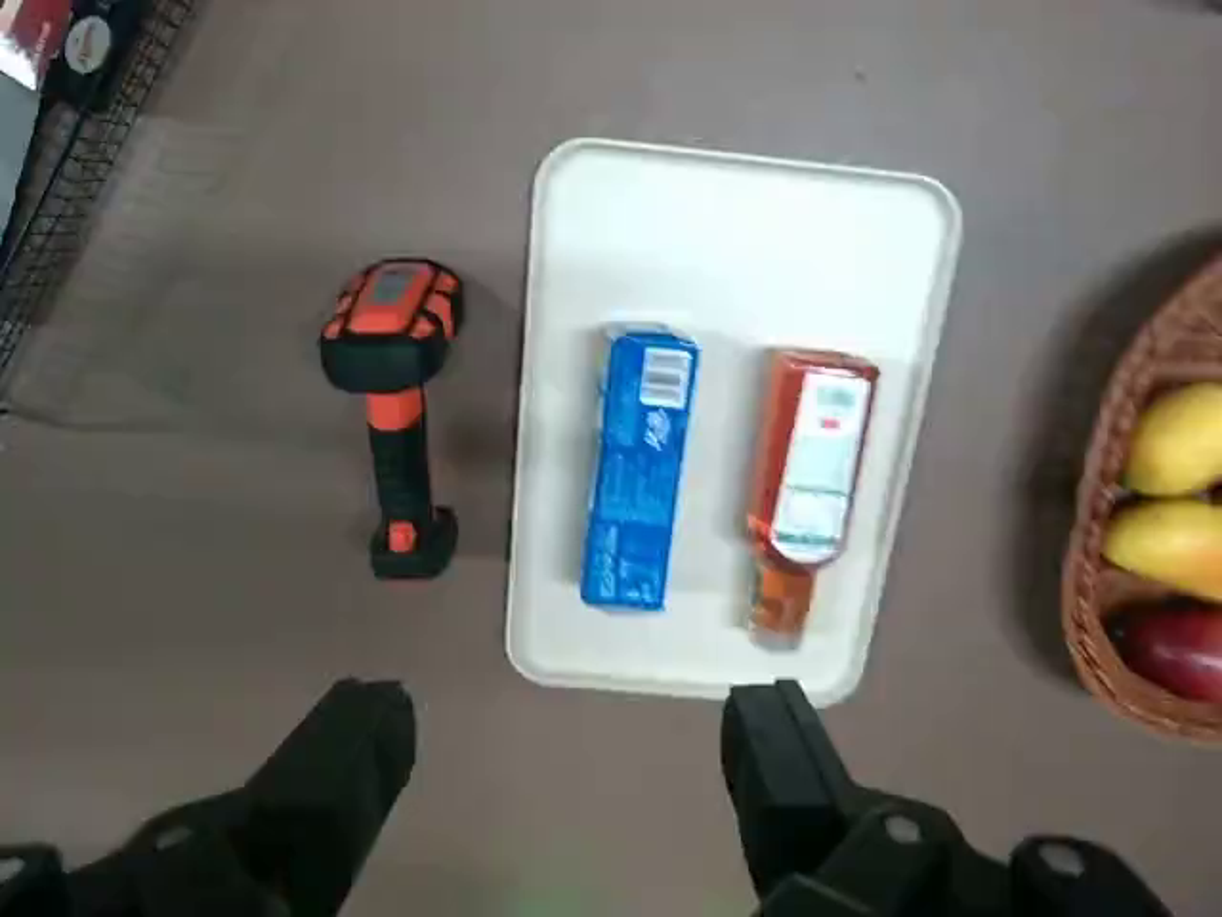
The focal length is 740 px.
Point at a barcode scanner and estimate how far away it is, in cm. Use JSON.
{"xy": [396, 323], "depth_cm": 40.2}
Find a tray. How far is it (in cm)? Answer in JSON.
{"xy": [753, 253], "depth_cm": 46.8}
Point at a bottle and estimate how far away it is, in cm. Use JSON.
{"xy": [821, 390], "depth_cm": 43.3}
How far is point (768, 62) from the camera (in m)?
0.436
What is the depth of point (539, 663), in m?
0.556
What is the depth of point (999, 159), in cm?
45.1
